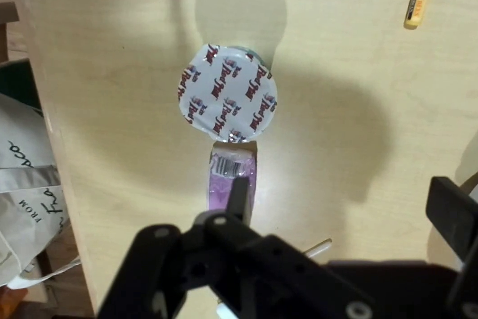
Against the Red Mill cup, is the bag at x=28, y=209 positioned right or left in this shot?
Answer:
left
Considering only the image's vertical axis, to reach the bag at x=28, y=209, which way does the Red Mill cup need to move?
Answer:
down
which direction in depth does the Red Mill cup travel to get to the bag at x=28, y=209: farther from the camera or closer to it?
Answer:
farther
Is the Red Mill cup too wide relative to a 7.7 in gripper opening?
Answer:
no
